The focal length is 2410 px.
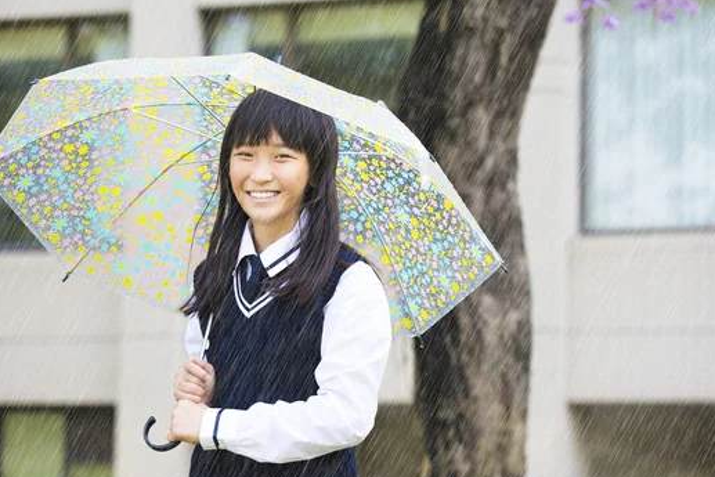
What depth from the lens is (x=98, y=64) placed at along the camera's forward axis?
577 centimetres

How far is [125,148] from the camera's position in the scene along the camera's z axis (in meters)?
6.41

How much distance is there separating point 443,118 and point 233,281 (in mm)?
4364

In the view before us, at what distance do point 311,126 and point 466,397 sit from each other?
14.0ft

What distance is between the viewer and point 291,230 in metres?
5.39

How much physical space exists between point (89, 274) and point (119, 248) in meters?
0.11

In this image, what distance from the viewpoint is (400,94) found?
987 cm

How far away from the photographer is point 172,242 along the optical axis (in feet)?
21.0

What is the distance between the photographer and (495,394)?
31.2 ft

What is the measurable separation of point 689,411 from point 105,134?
34.5 ft

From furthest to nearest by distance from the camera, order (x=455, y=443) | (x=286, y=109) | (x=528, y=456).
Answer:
(x=528, y=456) → (x=455, y=443) → (x=286, y=109)

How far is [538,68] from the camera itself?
635 inches

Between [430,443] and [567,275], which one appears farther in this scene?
[567,275]

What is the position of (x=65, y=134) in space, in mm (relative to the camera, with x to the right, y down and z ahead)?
(-771, -274, 6359)

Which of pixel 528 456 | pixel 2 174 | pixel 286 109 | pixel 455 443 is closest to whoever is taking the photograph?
pixel 286 109

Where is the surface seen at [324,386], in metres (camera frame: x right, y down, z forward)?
(-0.07, 0.31, 4.97)

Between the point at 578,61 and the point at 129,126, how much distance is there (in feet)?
33.5

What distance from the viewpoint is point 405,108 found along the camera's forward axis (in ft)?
31.7

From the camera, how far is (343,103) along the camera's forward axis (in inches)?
209

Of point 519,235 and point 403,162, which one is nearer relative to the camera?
point 403,162

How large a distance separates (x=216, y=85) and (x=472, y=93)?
3620mm

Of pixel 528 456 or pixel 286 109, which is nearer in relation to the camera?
pixel 286 109

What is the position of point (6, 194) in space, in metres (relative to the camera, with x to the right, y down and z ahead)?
(-0.92, -0.12, 6.29)
